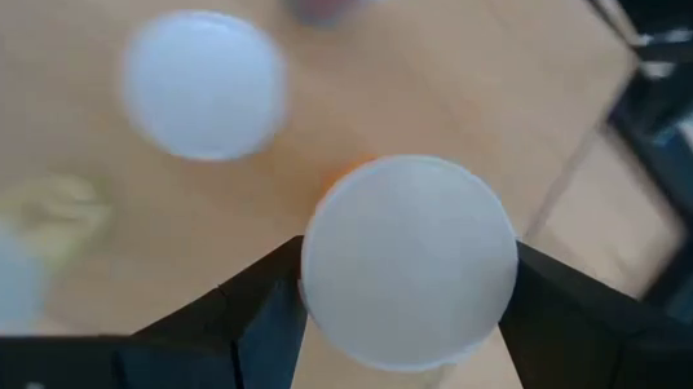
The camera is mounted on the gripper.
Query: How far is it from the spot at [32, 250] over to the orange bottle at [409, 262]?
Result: Around 9.9 cm.
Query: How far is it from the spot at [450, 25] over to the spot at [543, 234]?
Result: Around 14.2 cm.
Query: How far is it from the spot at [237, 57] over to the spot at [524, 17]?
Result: Around 12.7 cm.
